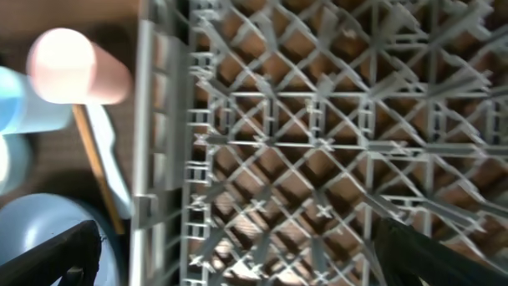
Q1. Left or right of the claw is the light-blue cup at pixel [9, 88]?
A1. Left

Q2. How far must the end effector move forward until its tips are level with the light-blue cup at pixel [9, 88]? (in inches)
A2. 9.6 in

